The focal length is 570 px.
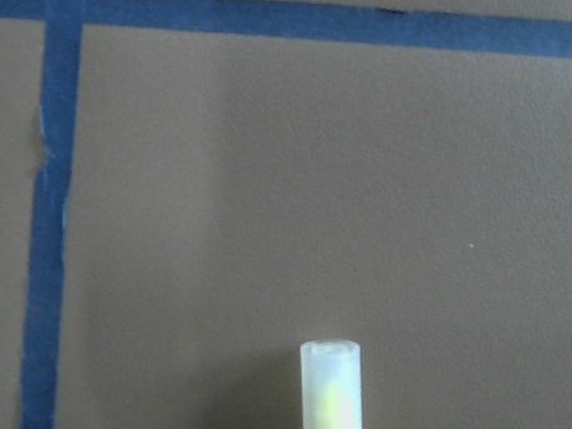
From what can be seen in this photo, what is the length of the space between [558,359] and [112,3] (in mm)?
160

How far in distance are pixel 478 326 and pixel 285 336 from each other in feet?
0.178

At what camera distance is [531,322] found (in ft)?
0.536

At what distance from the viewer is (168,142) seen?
0.159 meters

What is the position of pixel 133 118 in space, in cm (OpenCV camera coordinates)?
(-4.2, -2.7, 15.9)

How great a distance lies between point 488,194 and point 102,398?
4.79 inches

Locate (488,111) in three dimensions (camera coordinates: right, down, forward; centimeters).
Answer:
(5.7, -2.9, 16.0)

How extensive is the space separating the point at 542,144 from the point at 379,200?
0.160 feet

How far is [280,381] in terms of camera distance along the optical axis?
163 millimetres

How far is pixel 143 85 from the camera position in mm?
158

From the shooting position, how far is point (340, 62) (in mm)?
159

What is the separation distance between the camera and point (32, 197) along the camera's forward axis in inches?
6.27

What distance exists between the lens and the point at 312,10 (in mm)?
158

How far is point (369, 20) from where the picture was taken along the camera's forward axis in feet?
0.519

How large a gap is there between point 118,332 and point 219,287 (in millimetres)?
30

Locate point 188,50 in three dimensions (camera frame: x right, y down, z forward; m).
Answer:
(-0.027, -0.046, 0.158)

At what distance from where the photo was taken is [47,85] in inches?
6.21
